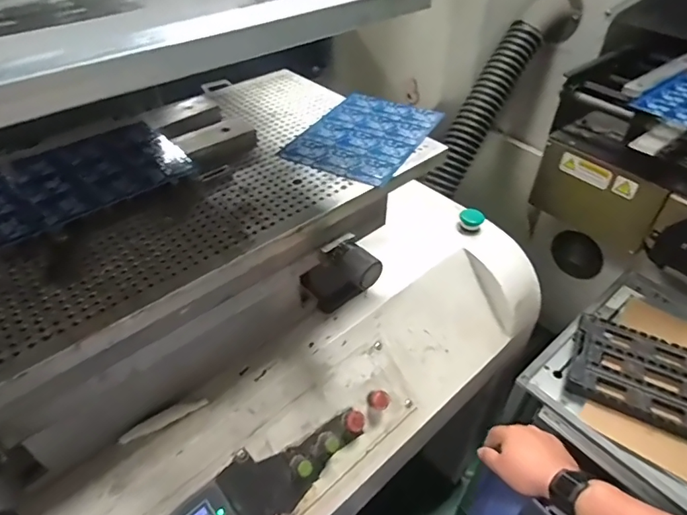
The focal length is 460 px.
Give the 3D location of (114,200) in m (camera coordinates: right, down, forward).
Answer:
(-0.211, -0.053, 0.430)

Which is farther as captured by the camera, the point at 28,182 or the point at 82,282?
the point at 28,182

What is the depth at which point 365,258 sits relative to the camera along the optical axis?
1.519ft

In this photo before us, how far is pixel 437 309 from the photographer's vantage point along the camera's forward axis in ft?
2.184

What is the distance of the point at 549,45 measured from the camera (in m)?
1.089

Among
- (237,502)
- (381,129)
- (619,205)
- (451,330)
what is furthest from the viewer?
(619,205)

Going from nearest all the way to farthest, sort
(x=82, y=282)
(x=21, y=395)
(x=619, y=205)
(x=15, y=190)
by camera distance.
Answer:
(x=21, y=395) < (x=82, y=282) < (x=15, y=190) < (x=619, y=205)

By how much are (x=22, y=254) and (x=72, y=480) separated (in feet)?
0.719

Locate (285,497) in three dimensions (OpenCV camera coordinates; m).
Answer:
(-0.064, 0.265, 0.517)

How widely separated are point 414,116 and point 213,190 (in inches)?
11.01

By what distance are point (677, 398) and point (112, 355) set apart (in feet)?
2.588

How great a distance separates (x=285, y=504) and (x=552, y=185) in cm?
81.2

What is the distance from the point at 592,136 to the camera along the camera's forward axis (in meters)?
0.943

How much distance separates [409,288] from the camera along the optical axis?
0.645 m

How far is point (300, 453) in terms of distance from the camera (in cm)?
53.3

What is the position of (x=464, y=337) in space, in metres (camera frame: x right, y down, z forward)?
(0.179, 0.118, 0.687)

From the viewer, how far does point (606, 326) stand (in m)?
0.806

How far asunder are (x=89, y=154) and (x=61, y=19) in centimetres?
16.7

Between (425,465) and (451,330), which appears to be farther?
(425,465)

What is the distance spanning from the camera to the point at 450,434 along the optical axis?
3.760 feet

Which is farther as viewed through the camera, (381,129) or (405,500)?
(405,500)

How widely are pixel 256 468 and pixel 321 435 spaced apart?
0.083 meters

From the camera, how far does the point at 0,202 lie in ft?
1.386
